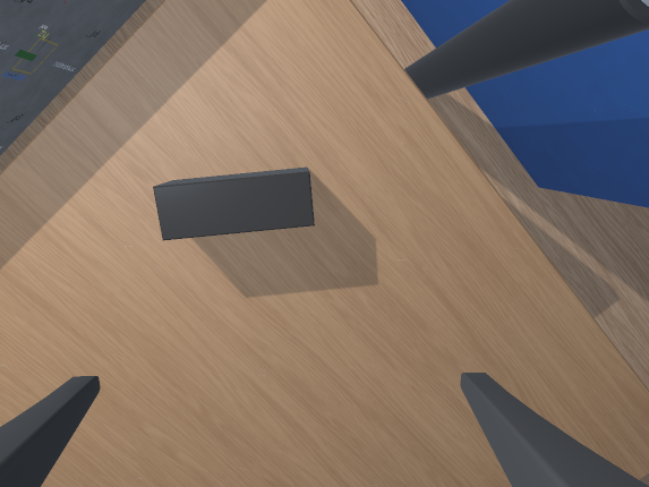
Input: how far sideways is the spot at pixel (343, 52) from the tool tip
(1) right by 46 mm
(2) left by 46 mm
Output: 1
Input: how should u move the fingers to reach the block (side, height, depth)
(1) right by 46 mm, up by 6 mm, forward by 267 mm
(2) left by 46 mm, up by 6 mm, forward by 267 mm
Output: 2
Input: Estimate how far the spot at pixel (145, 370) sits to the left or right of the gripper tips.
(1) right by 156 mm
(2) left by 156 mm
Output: 2
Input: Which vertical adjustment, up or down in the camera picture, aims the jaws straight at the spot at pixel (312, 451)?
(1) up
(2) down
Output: 2
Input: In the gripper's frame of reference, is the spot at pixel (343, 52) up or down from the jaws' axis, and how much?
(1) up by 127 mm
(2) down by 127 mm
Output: 1
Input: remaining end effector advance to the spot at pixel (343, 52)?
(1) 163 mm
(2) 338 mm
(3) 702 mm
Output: 2
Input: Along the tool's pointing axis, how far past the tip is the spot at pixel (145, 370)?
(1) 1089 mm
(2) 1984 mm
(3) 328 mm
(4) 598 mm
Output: 3
